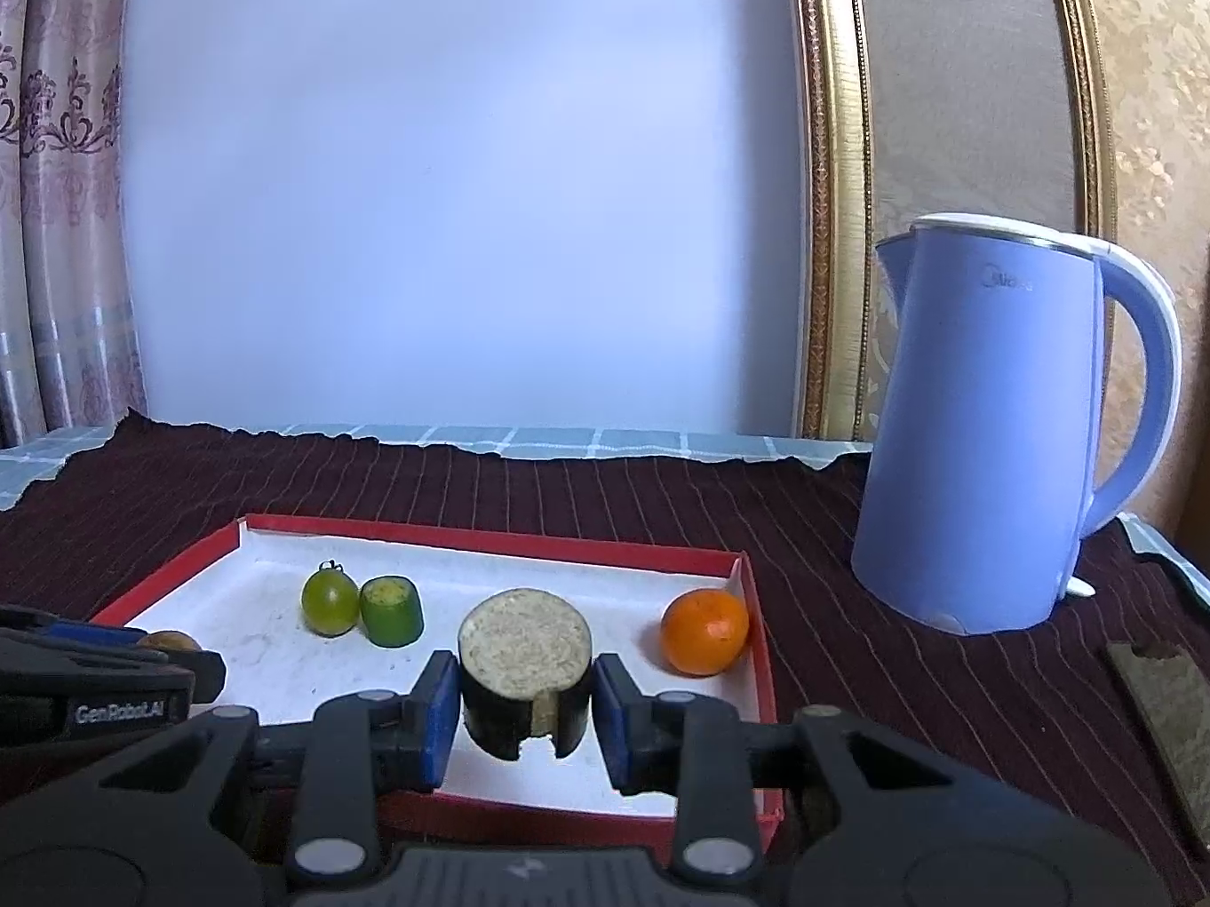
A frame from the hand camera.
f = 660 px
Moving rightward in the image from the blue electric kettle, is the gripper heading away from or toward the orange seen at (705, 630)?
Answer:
Away from
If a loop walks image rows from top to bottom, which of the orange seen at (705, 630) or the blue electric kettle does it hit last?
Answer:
The orange
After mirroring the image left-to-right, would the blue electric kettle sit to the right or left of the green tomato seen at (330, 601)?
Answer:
Left
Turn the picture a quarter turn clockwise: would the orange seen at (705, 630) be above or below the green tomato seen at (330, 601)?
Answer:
Below
